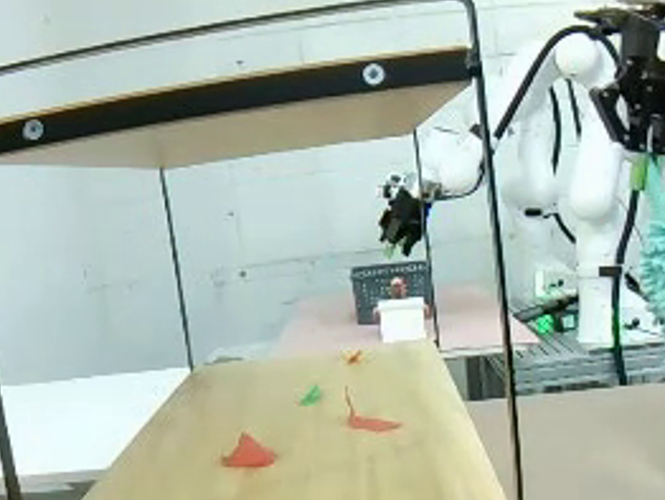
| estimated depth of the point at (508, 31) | 3.656m |
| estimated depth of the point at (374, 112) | 0.379m |
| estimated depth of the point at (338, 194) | 3.661m |
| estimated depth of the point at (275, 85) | 0.337m |
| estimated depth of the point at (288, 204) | 3.660m |
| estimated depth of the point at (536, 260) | 2.932m |
